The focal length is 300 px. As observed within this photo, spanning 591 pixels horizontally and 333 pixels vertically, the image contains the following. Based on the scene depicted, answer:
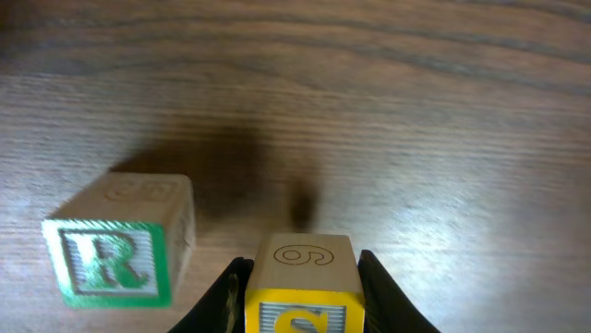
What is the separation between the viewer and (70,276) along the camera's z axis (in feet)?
0.27

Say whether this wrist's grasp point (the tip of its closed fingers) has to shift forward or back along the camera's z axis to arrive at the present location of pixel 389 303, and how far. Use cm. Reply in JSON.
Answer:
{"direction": "back", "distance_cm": 3.2}

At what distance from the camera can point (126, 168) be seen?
104mm

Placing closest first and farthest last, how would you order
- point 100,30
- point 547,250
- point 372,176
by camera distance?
point 100,30, point 372,176, point 547,250

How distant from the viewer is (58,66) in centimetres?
9.0

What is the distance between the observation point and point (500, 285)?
0.14m

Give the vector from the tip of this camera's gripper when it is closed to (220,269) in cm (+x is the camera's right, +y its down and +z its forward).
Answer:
(-3.0, 0.8, 2.8)

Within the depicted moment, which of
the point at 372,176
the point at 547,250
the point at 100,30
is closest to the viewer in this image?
the point at 100,30

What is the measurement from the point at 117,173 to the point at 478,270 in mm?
154

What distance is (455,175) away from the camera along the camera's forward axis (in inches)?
4.47

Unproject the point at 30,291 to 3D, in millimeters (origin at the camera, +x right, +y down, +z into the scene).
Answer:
(-108, 51, 121)

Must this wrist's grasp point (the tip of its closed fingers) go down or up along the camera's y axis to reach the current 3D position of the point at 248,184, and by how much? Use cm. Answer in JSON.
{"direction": "up", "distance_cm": 2.7}

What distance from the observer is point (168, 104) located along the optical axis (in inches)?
3.79

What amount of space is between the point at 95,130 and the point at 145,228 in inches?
1.68

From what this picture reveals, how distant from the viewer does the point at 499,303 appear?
5.60 inches

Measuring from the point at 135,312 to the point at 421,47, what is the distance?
0.501 feet

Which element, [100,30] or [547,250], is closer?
[100,30]

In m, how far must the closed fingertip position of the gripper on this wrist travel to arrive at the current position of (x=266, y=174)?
0.04

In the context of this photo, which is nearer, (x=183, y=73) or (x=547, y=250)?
(x=183, y=73)

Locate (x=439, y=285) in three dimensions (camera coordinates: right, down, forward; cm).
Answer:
(6.5, 5.3, 13.5)

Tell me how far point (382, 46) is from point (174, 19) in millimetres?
63

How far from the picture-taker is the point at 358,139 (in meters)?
0.10

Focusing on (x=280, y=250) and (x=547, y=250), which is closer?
(x=280, y=250)

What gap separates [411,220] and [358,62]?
0.215 feet

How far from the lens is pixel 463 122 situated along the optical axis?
0.11 m

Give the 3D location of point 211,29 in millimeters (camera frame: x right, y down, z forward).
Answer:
(-25, -41, 89)

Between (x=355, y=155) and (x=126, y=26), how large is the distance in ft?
0.27
